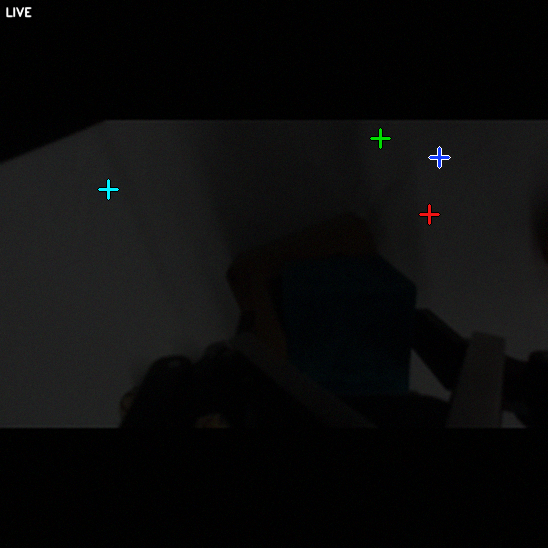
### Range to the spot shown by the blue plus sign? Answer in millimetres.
about 182 millimetres

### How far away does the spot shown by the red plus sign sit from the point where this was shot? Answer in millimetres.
about 192 millimetres

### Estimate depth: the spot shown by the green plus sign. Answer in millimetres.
about 180 millimetres

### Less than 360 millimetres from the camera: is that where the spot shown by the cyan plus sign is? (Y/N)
Y

